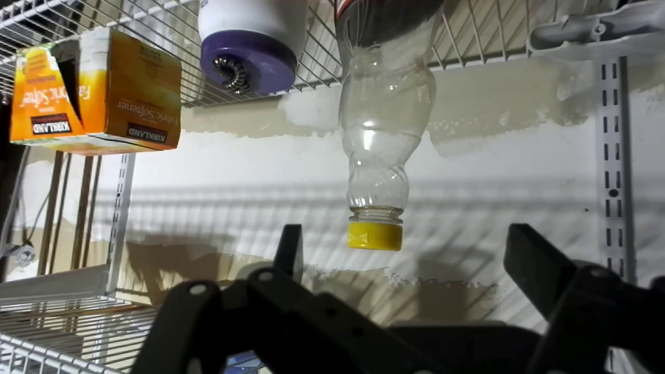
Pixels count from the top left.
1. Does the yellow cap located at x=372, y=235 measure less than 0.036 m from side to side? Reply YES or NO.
YES.
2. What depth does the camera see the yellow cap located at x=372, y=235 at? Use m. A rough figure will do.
0.23
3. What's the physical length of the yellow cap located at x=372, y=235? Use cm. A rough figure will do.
3
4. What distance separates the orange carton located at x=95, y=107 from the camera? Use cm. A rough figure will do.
44
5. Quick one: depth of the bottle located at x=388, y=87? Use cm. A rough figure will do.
26
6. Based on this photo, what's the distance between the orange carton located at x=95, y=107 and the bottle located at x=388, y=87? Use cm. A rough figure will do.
36
